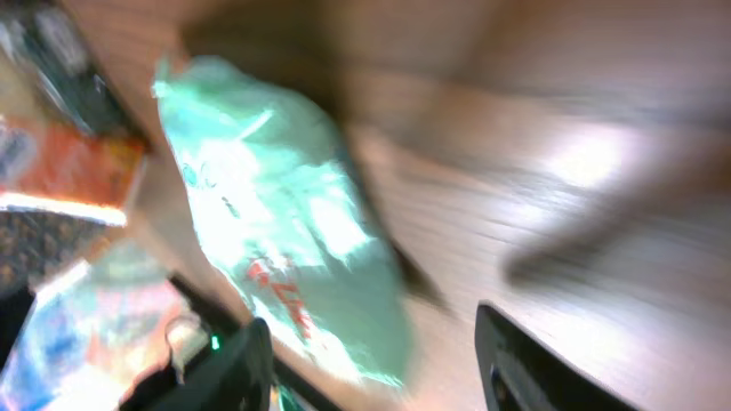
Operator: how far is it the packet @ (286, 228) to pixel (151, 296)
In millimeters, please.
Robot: ~1126 mm.
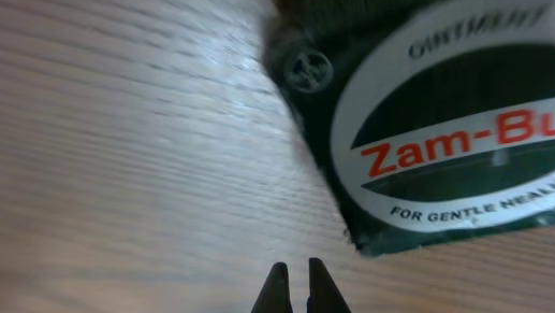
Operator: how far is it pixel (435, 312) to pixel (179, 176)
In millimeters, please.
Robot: ~131 mm.
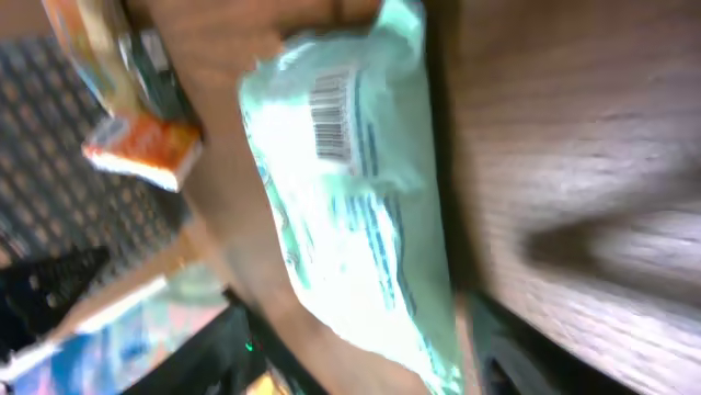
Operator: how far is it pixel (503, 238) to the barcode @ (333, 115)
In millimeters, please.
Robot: ~59 mm.
